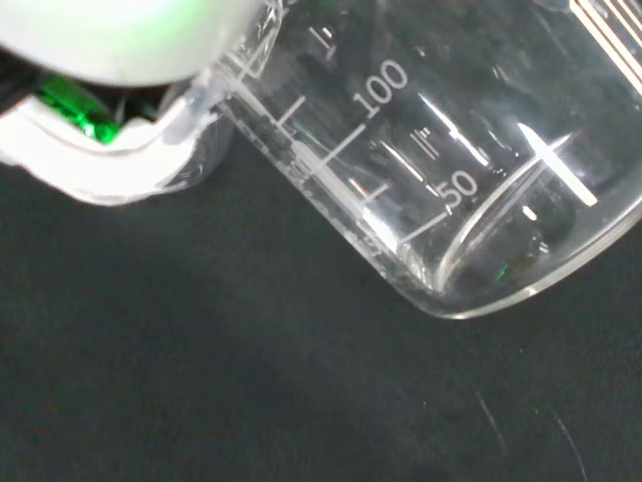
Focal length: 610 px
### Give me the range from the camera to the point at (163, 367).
8.6 inches.

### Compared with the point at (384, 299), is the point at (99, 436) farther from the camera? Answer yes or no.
No.

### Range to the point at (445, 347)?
10.0 inches.

